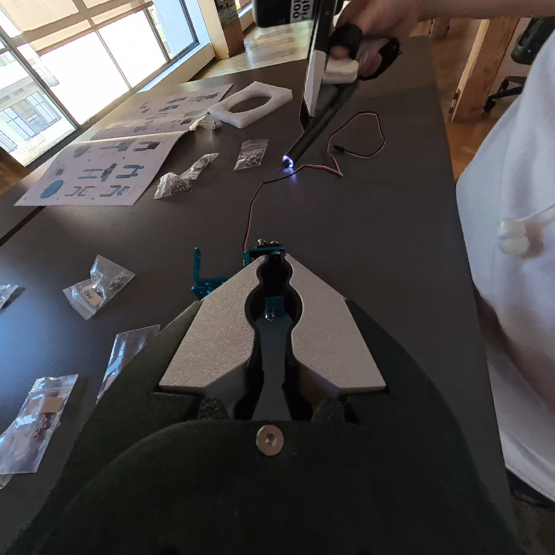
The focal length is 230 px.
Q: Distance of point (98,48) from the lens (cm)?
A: 322 cm
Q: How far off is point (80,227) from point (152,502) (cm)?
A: 40 cm
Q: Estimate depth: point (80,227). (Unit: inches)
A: 13 in
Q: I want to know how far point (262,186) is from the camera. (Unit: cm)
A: 29 cm
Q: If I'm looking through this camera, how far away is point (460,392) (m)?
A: 0.13 m
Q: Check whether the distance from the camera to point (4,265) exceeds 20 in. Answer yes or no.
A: no
